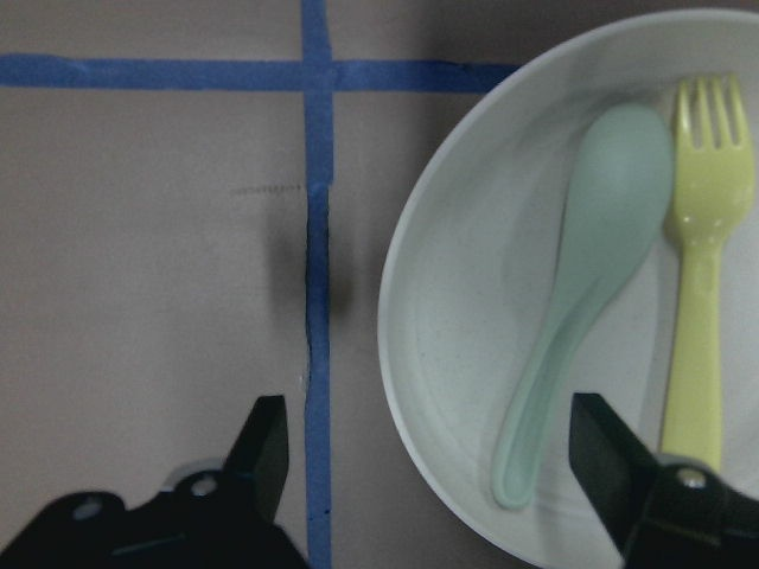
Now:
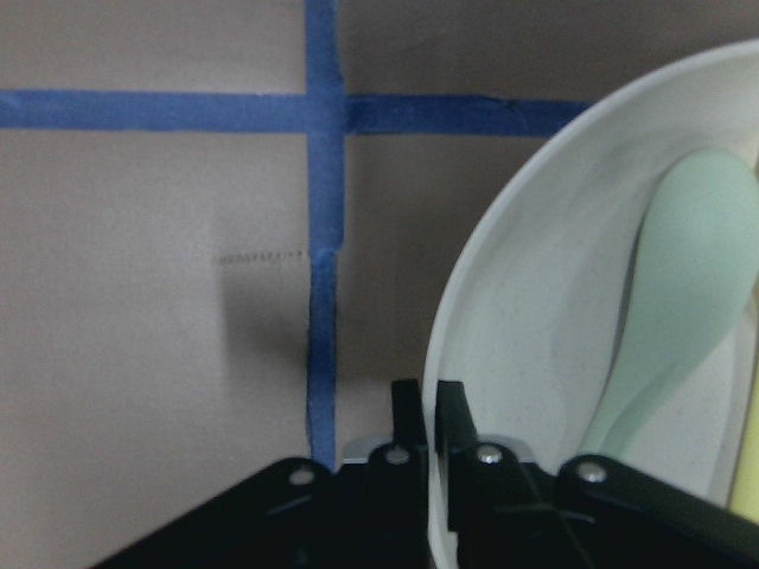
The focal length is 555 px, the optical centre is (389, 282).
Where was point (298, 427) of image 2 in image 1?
[299, 329]
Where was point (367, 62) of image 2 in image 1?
[350, 34]
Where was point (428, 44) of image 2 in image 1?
[398, 19]
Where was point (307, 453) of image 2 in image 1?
[307, 351]
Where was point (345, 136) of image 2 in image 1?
[333, 94]
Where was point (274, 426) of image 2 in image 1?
[280, 328]
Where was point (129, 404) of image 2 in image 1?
[168, 307]
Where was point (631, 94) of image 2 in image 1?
[547, 52]
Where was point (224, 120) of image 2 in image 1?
[240, 81]
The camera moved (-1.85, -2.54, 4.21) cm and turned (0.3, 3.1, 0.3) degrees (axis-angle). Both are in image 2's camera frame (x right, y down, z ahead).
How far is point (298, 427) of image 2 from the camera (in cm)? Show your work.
Same point in image 1: (299, 329)
Lens distortion: small
Without the rotation = (299, 329) rotated by (-0.3, -3.1, -0.3) degrees = (268, 333)
Shift in y = 333 − 427 = -94 px
Pixels from centre = 333 − 282 = 51 px
Depth = (focal length × move down − pixels from centre × move ahead) / shift = (555 × (-2.54) − 51 × 4.21) / (-94) = (-1409.7 − 214.71) / (-94) = -1624.41 / (-94) = 17.3 cm
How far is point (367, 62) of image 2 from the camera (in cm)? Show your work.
Same point in image 1: (350, 34)
Lens distortion: small
Without the rotation = (350, 34) rotated by (-0.3, -3.1, -0.3) degrees = (319, 36)
Shift in x = 319 − 367 = -48 px
Pixels from centre = 319 − 389 = -70 px
Depth = (focal length × move right − pixels from centre × move ahead) / shift = (555 × (-1.85) − (-70) × 4.21) / (-48) = (-1026.75 − (-294.7)) / (-48) = -732.05 / (-48) = 15.3 cm
